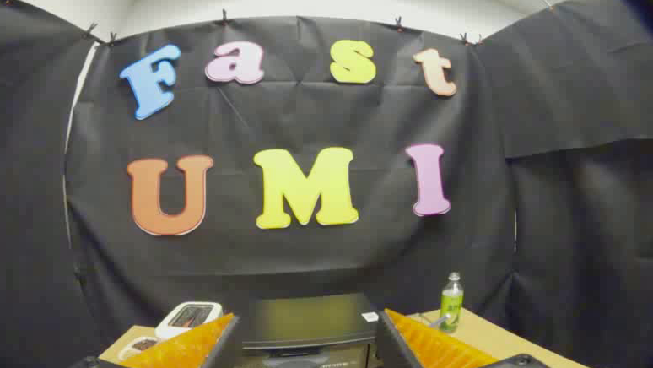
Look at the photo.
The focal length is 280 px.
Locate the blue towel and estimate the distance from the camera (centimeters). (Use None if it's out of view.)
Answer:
None
How much more distant than the small green bottle at pixel (453, 301) is the spot at (288, 193)? Roughly is fine. (Use None if it's out of view.)
Answer:
29 cm
Find a toaster oven. Give the pixel, then the depth in centimeters. (Use None if it's out of view.)
Answer:
(303, 354), 36 cm
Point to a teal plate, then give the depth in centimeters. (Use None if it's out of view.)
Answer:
None
